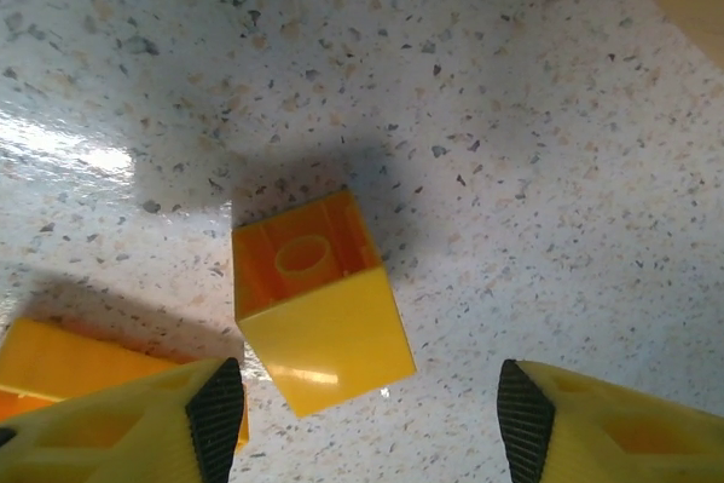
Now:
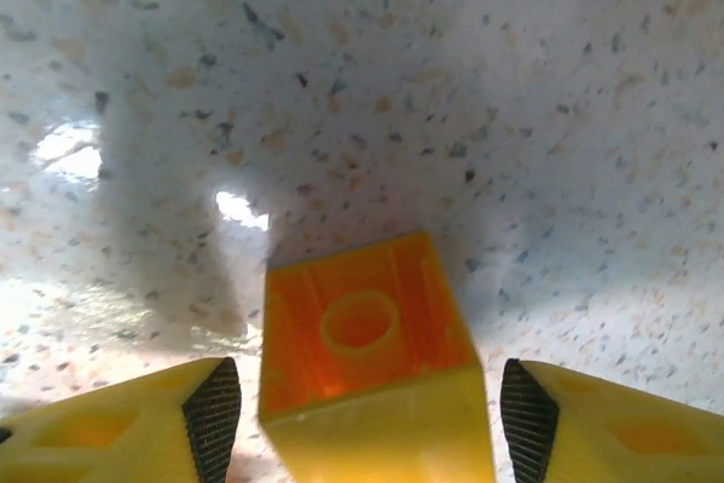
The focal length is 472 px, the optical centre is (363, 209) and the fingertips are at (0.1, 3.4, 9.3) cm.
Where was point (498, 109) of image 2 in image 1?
[459, 14]
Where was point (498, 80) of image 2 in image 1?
out of view
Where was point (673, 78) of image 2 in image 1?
out of view
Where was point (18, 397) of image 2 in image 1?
[48, 269]
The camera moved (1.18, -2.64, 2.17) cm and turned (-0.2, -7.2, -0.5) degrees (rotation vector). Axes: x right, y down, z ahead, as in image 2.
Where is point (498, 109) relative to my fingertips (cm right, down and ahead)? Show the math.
In image 1: (459, 14)
Lens distortion: small
Corrected for the turn = (459, 14) rotated by (0.2, 7.2, 0.5) degrees = (525, 6)
Shift in y = 6 - 109 = -103 px
Pixels from centre = 6 - 209 = -203 px
Depth = (focal length * move down - pixels from centre * move ahead) / shift = (472 * (-2.64) - (-203) * 2.17) / (-103) = (-1246.08 - (-440.51)) / (-103) = -805.57 / (-103) = 7.8 cm
Right of the camera = (x - centre x) * depth / focal length = (498 - 363) * 7.8 / 472 = 2.2 cm
Down from the camera = (y - centre y) * depth / focal length = (109 - 209) * 7.8 / 472 = -1.7 cm
From the fingertips = (right, down, depth) - fingertips = (2.2, -1.7, 7.8) - (0.1, 3.4, 9.3) = (2.1, -5.1, -1.5) cm
Between the fingers? no
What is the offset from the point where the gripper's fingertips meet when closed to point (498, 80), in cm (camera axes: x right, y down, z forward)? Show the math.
In image 1: out of view, so can't triangulate
Depth by eye ≈ 7.5 cm
Right of the camera = (x - centre x) * depth / focal length = (498 - 363) * 7.5 / 472 = 2.1 cm
Down from the camera = (y - centre y) * depth / focal length = (80 - 209) * 7.5 / 472 = -2.0 cm
From the fingertips = (right, down, depth) - fingertips = (2.1, -2.0, 7.5) - (0.1, 3.4, 9.3) = (2.0, -5.4, -1.8) cm
Between the fingers? no
